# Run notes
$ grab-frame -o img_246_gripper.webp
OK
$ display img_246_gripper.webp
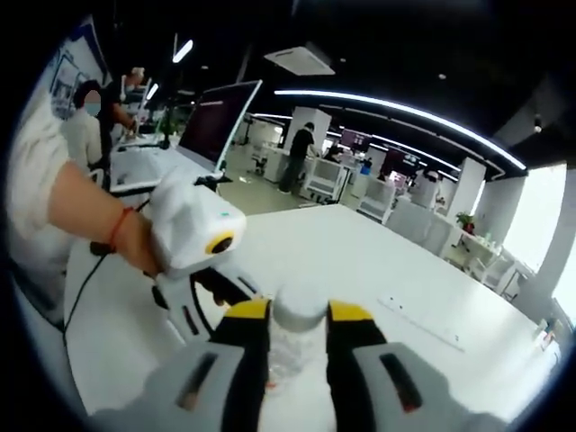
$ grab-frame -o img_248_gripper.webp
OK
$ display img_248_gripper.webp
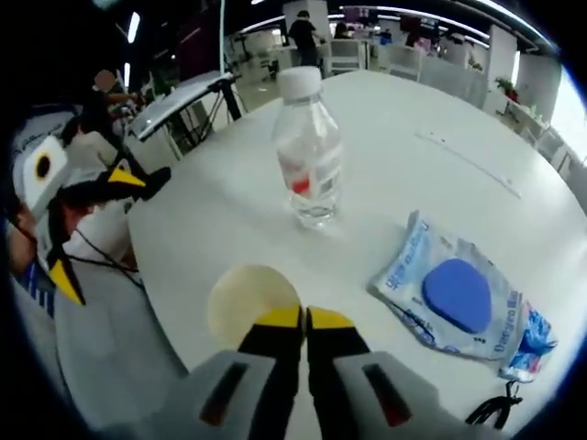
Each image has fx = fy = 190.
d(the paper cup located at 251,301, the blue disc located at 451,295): 20.1 cm.
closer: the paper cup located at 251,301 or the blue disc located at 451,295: The paper cup.
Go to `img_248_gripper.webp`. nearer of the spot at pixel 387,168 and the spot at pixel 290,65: The spot at pixel 387,168.
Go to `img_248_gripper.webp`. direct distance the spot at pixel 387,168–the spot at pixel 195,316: 35.4 cm.
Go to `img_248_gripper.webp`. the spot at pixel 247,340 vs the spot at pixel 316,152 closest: The spot at pixel 247,340.
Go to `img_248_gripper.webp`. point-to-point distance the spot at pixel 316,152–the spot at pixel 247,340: 13.7 cm.
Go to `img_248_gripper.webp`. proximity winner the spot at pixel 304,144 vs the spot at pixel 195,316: The spot at pixel 304,144.
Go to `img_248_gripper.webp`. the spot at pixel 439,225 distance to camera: 21.4 cm.
